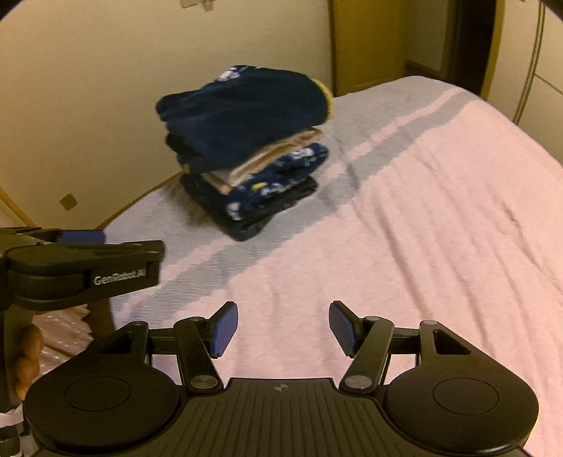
**Question:** please estimate depth for the spot at pixel column 273, row 280
Give it in m. Number only.
**Answer:** 0.445

**Question:** Report the depth value at the spot at pixel column 164, row 50. Give it in m. Number only.
**Answer:** 0.933

**Question:** Length of the straight line joining the spot at pixel column 164, row 50 and the spot at pixel column 107, row 185, in m? Number only.
**Answer:** 0.789

**Question:** Which one is farther, camera-wise: the spot at pixel column 409, row 179 or the spot at pixel column 107, row 185?
**Answer:** spot at pixel column 107, row 185

**Question:** Measured from the camera, is the spot at pixel column 318, row 361 farther than the spot at pixel column 178, row 333? Yes or no?
**Answer:** Yes.

**Question:** What depth does the camera see the spot at pixel column 298, row 310 at, in m? Number only.
**Answer:** 0.411

